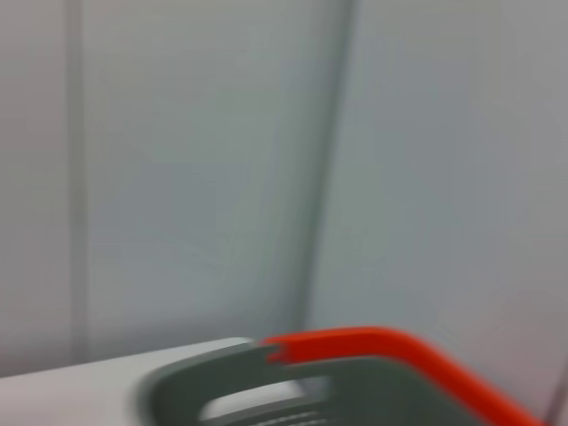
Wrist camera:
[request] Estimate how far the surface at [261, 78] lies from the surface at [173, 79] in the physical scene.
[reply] 10.8 cm
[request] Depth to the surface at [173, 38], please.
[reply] 63.9 cm
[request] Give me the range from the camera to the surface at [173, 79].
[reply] 65.7 cm
